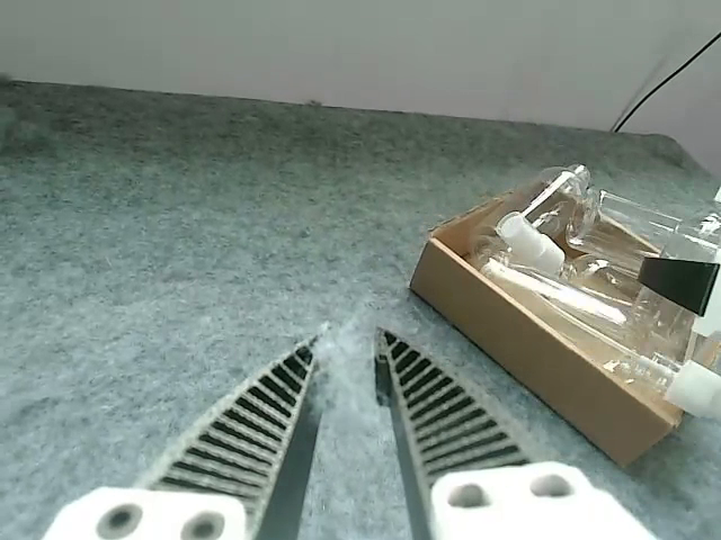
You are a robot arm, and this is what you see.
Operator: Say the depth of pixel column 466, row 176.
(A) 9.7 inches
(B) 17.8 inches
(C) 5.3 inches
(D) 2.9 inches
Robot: (B)
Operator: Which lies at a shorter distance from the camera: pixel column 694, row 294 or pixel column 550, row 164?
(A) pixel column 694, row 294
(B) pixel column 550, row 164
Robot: (A)
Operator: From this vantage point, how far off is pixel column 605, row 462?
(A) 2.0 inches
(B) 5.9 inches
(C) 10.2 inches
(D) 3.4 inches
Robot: (C)
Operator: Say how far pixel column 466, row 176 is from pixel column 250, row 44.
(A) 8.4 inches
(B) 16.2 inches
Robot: (A)
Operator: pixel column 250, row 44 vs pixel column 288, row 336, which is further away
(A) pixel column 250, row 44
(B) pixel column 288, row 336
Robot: (A)
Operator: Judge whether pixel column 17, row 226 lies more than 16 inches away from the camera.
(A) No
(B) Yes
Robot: (A)
